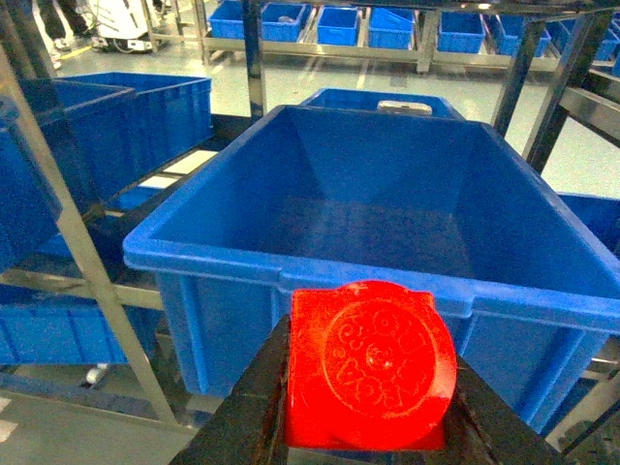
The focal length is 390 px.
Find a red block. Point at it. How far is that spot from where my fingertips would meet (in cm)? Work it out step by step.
Where the fingertips would meet: at (350, 328), depth ≈ 10.1 cm
Red block: at (373, 365), depth ≈ 6.9 cm
Forward = object depth − fingertip depth = 6.9 − 10.1 = -3.2 cm
Right of the fingertips ≈ 0.1 cm
Down from the fingertips ≈ -0.1 cm
Total distance = √(forward² + right² + down²) = √((-3.2)² + 0.1² + (-0.1)²) = 3.2 cm
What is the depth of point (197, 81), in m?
1.007
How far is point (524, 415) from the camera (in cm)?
29.7
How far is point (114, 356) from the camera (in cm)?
86.7
